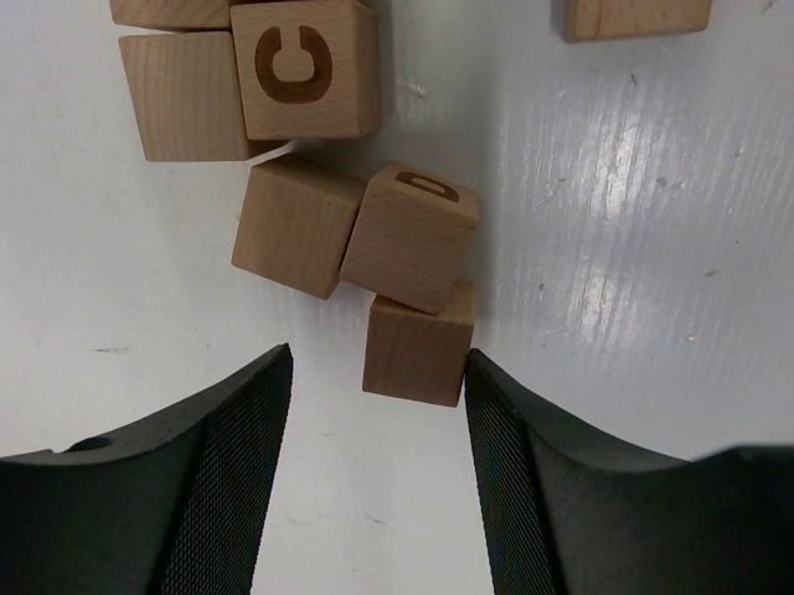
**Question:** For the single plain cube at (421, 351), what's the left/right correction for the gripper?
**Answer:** Right by 13 mm.

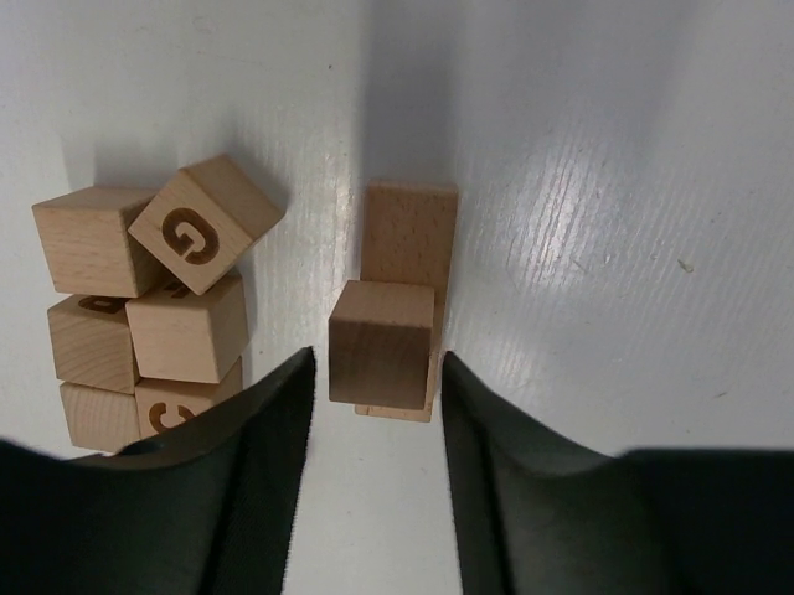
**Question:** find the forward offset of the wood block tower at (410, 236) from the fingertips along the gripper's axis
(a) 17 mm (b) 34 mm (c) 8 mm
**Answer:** b

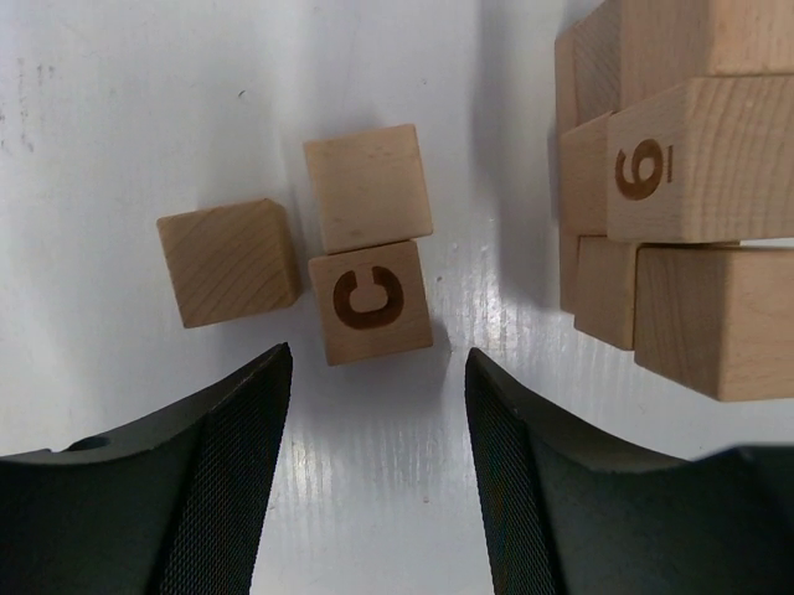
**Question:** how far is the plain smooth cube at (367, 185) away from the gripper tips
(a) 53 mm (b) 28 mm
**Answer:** a

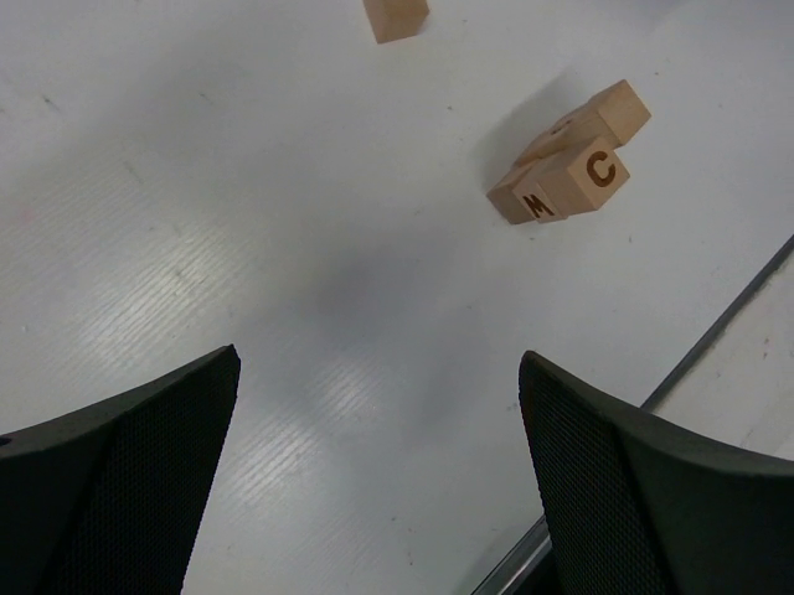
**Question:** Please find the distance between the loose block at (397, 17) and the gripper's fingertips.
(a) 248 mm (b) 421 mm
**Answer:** a

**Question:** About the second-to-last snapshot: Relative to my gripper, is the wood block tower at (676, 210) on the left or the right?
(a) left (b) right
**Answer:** b

